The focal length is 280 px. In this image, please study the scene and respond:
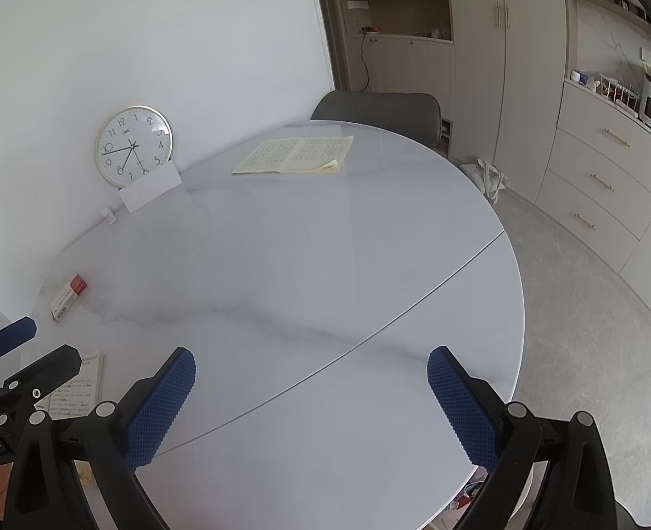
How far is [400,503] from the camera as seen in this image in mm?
224

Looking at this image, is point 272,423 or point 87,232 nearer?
point 272,423

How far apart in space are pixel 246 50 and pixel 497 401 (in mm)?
1006

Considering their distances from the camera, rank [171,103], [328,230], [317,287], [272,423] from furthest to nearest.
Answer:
[171,103], [328,230], [317,287], [272,423]

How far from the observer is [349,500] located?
0.772ft

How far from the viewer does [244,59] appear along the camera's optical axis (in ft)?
2.338

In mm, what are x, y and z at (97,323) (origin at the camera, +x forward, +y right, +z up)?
(443, -477, -122)

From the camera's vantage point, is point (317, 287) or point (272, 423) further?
point (317, 287)

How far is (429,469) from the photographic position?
24.6cm

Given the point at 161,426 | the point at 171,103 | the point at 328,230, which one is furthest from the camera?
the point at 171,103

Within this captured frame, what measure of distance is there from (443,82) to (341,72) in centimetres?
124.6

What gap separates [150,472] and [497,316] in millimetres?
550

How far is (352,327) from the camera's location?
387mm

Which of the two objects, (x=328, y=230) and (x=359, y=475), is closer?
(x=359, y=475)

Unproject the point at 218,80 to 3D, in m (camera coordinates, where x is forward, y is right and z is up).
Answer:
(0.708, -0.326, 0.585)

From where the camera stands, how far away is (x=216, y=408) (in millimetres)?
326

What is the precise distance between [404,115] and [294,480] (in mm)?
972

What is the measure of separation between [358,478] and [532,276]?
4.921 ft

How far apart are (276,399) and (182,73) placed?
2.891 ft

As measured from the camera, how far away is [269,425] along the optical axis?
306 mm

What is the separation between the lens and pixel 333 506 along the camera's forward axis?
0.759 feet

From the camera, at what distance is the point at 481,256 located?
43.8cm

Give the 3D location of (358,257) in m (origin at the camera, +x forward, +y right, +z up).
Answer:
(0.471, 0.056, 0.013)
